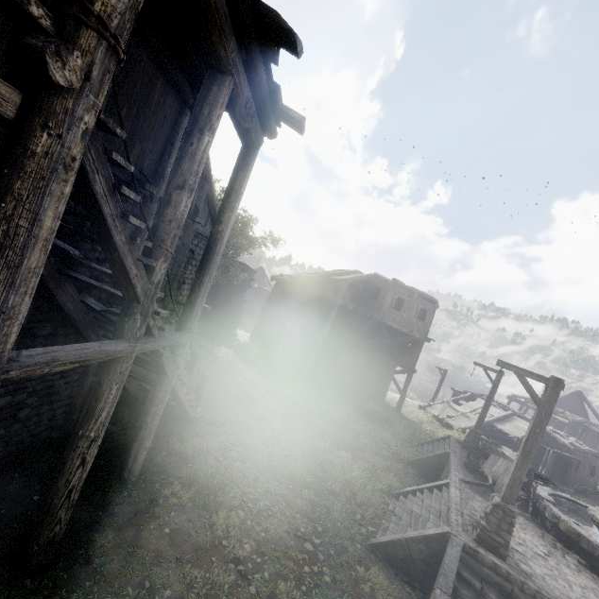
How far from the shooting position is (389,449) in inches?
648

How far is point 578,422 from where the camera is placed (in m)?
33.1

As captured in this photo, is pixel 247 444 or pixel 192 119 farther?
pixel 247 444

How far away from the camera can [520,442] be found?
24.2 metres

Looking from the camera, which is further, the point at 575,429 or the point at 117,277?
the point at 575,429

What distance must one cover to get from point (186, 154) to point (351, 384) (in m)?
21.7

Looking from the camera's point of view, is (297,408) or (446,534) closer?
(446,534)

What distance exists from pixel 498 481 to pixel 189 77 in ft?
57.8

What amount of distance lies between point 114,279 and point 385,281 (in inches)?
760

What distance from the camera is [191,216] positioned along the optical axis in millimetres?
8902

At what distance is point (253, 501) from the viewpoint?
832 centimetres

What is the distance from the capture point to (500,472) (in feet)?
42.7

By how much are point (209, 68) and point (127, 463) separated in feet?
27.5

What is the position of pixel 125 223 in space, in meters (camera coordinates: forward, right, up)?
(3.96, -2.28, 0.99)

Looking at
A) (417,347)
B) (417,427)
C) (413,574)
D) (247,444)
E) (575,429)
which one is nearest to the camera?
(413,574)

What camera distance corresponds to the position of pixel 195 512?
7.16 meters

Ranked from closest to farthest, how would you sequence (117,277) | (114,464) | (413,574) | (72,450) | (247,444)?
1. (117,277)
2. (72,450)
3. (114,464)
4. (413,574)
5. (247,444)

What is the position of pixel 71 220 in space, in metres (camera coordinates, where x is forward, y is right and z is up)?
(5.69, -4.29, 1.48)

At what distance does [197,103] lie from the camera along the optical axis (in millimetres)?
4928

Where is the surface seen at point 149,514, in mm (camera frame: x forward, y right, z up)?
(6621, -3275, -4710)

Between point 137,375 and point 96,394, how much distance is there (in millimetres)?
3966

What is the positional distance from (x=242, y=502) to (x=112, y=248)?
7.29 m

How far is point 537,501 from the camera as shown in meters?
11.3
